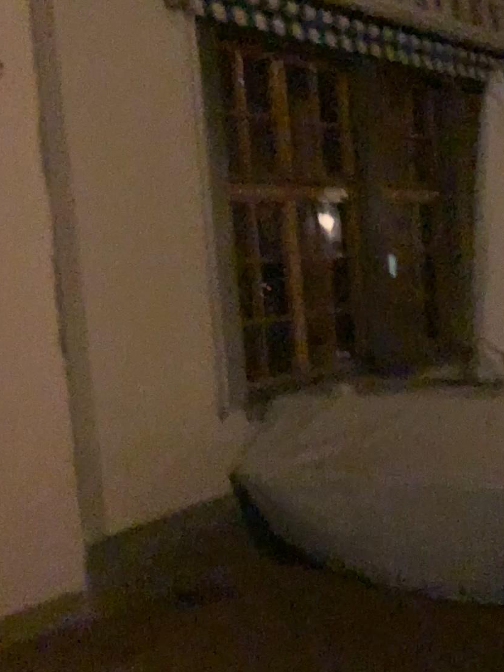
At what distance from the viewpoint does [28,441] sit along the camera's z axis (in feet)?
13.9

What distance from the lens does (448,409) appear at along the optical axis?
4.53 metres

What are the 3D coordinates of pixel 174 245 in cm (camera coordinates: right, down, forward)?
(-38, -45, 488)

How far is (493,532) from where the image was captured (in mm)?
4088

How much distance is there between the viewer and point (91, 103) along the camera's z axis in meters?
4.50

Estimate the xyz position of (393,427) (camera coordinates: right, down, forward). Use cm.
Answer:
(68, 44, 469)

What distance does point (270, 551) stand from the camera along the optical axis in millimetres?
5001

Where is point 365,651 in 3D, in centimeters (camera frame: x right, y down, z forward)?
(46, 126, 392)

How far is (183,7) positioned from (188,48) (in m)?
0.20

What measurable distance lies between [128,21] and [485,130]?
5.84ft

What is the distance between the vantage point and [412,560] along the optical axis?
440 cm

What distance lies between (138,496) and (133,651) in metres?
0.84

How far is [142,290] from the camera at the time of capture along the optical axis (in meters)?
4.72

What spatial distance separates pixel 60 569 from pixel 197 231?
69.6 inches

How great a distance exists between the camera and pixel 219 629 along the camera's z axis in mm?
4227

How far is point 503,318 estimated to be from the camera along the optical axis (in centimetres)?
460
